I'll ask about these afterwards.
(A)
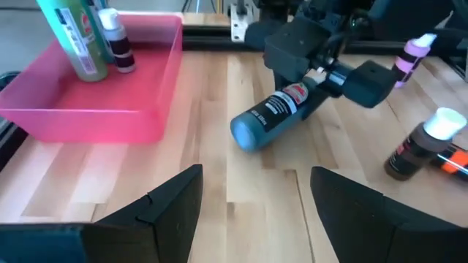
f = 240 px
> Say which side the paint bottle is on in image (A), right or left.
left
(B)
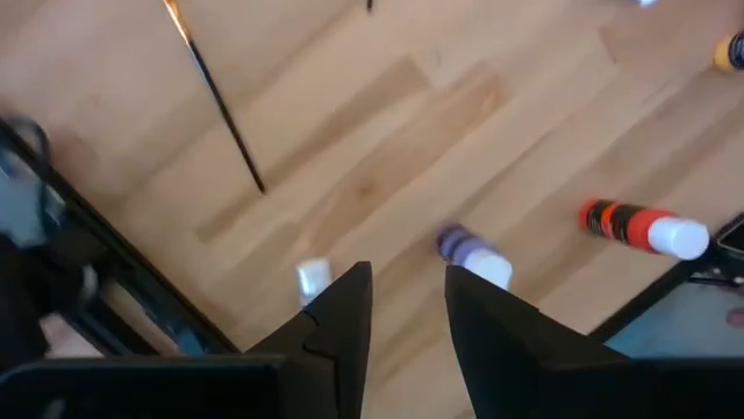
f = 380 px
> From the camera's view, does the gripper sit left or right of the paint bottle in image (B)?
left
